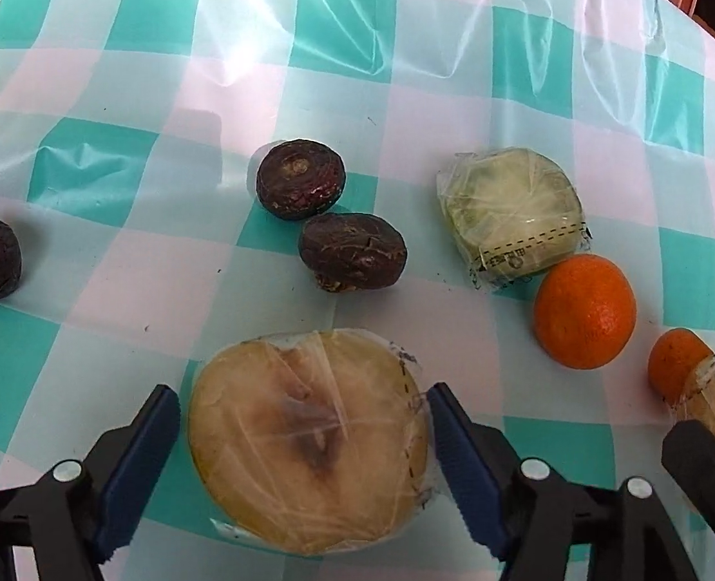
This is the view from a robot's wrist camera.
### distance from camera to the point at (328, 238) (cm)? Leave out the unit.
14.0

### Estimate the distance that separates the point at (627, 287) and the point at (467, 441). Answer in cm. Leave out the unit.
9.6

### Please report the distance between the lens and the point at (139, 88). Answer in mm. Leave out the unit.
169

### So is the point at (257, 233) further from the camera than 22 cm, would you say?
No.

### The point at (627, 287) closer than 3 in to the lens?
No.

